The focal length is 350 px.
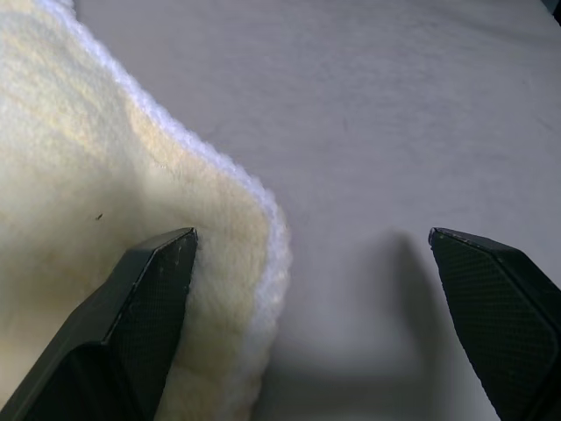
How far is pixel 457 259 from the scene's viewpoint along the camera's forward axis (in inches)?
3.48

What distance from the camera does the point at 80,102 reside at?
0.116 m

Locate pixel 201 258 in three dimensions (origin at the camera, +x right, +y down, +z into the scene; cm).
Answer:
(-2.3, 1.3, 9.9)

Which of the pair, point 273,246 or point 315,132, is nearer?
point 273,246

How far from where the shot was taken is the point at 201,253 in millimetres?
99

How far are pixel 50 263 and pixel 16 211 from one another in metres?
0.020

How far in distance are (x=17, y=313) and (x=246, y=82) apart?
0.405 ft

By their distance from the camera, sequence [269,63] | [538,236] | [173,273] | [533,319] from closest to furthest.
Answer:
[533,319] < [173,273] < [538,236] < [269,63]

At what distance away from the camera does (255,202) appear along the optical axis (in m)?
0.107

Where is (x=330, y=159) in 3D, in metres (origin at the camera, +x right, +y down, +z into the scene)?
(0.019, -0.020, 0.134)

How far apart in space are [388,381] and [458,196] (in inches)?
2.94

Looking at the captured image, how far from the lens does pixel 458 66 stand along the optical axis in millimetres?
187

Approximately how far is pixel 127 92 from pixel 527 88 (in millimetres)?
196

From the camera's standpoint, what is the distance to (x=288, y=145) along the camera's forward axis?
13.6 cm

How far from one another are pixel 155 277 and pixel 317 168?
0.250ft

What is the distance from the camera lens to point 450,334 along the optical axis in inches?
3.91

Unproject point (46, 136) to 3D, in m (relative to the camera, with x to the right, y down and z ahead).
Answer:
(-0.073, -0.024, 0.106)

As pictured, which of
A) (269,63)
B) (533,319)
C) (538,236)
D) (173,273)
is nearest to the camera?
(533,319)

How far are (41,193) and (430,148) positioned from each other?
141mm

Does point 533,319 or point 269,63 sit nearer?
point 533,319

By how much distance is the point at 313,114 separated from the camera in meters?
0.149

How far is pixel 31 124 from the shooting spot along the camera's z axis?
0.108m

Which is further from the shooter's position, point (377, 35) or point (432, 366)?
point (377, 35)
